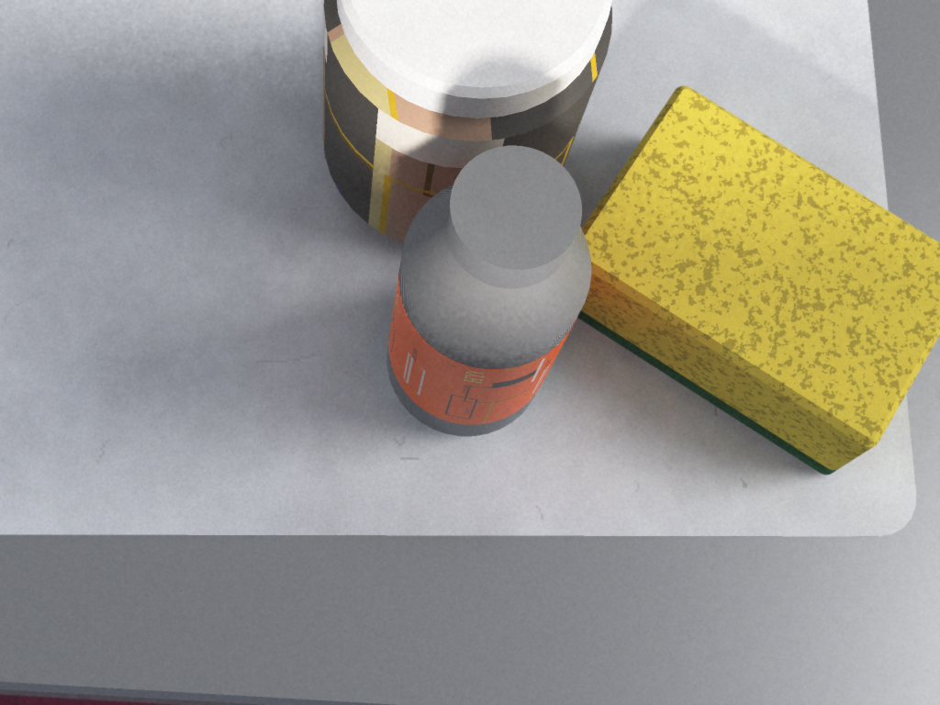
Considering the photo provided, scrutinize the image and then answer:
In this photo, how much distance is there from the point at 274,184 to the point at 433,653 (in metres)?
0.151

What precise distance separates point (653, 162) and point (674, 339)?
0.052 m

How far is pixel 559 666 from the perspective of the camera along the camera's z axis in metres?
0.434

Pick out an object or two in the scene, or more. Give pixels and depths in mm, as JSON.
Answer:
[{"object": "sponge", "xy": [762, 283], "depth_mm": 429}]

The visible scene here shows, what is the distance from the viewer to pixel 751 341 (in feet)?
1.390

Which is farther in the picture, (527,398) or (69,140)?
(69,140)

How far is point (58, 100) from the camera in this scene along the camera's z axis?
1.535ft

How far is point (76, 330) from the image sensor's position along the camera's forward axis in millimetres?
448

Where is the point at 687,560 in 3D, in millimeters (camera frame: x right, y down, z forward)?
(64, 62, 446)

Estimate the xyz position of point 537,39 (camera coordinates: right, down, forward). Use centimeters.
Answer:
(1.7, -7.7, 37.0)

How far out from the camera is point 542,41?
0.370m

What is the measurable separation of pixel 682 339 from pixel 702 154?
5.5 cm

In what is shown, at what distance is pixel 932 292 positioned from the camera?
17.07 inches

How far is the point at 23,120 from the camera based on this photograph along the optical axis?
465 millimetres

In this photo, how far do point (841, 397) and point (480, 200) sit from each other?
139 mm

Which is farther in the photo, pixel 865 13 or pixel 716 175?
pixel 865 13

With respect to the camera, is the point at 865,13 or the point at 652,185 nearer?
the point at 652,185

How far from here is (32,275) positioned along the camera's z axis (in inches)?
17.76
